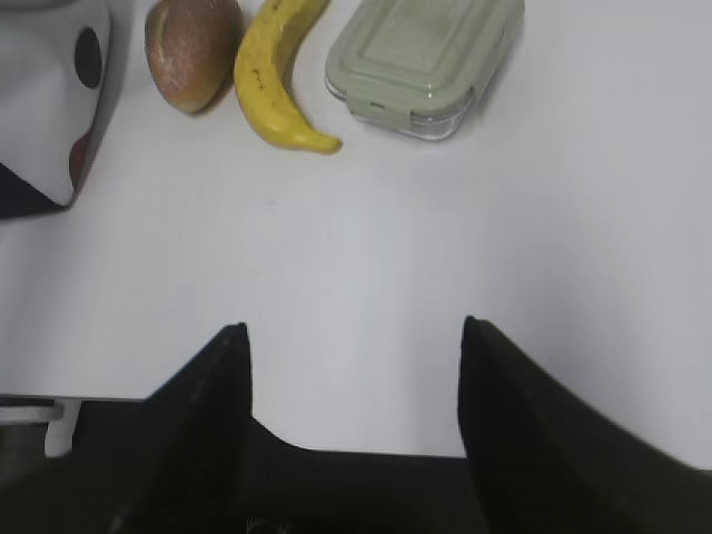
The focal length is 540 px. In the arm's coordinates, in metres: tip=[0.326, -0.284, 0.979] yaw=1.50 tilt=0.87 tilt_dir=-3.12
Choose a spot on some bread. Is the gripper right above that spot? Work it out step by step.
Bread: pixel (194, 36)
Where the gripper would land: (386, 449)
Offset right in the image ~ -0.132 m
Offset up in the image ~ 0.287 m
Image right, in the arm's axes = (cos(yaw), sin(yaw)) = (cos(1.50), sin(1.50)) = (0.071, 0.997)
Image up, in the arm's axes = (-sin(yaw), cos(yaw)) = (-0.997, 0.071)
Move = offset right * image right + offset up * image up = -0.132 * (0.071, 0.997) + 0.287 * (-0.997, 0.071) = (-0.296, -0.111) m
New position = tip + move = (0.326, -0.284) + (-0.296, -0.111) = (0.030, -0.395) m
Distance to move = sqrt((-0.296)**2 + (-0.111)**2) = 0.316 m
Lined up (within 0.02 m)? 0.316 >= 0.02, so no
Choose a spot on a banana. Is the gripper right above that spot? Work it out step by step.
Banana: pixel (283, 22)
Where the gripper would land: (386, 449)
Offset right in the image ~ -0.069 m
Offset up in the image ~ 0.312 m
Image right, in the arm's axes = (cos(yaw), sin(yaw)) = (cos(1.50), sin(1.50)) = (0.071, 0.997)
Image up, in the arm's axes = (-sin(yaw), cos(yaw)) = (-0.997, 0.071)
Move = offset right * image right + offset up * image up = -0.069 * (0.071, 0.997) + 0.312 * (-0.997, 0.071) = (-0.316, -0.047) m
New position = tip + move = (0.326, -0.284) + (-0.316, -0.047) = (0.010, -0.331) m
Distance to move = sqrt((-0.316)**2 + (-0.047)**2) = 0.319 m
Lined up (within 0.02 m)? 0.319 >= 0.02, so no
